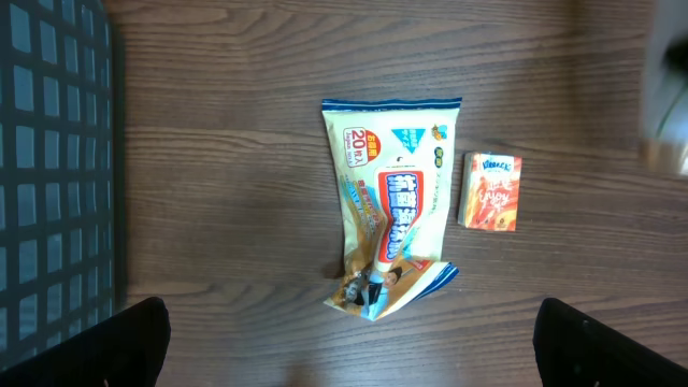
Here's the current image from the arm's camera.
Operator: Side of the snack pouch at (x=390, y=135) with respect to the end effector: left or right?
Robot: Right
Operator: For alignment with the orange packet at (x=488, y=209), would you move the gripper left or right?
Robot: Right
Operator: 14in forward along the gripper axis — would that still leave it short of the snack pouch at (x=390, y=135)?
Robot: No
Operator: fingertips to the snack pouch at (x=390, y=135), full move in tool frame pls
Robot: Right 1.7in, down 0.9in, forward 9.8in
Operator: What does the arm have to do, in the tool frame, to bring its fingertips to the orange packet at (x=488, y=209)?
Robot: Right 5.5in, down 3.6in, forward 9.0in
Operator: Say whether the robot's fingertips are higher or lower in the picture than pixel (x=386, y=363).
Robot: Higher
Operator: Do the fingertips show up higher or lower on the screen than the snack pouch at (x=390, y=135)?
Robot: Lower
